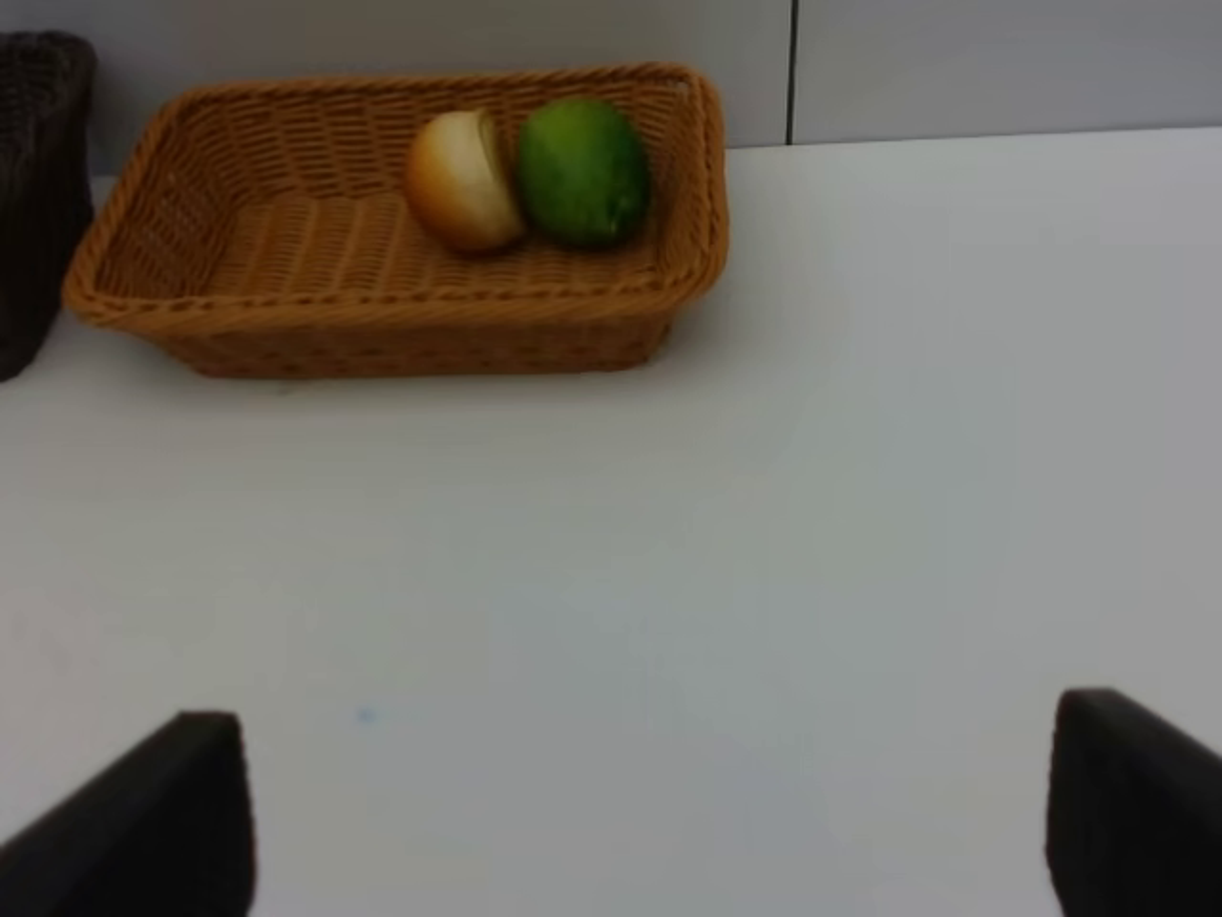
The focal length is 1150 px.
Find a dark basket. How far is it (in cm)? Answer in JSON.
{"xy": [48, 67], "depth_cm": 56.4}
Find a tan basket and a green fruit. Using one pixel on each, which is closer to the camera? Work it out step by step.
Tan basket: at (256, 243), depth: about 58.5 cm
Green fruit: at (583, 163), depth: about 52.2 cm
Comparison: 52.2 < 58.5
Answer: green fruit
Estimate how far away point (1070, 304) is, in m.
0.520
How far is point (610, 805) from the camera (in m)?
0.371
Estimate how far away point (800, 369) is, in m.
0.505
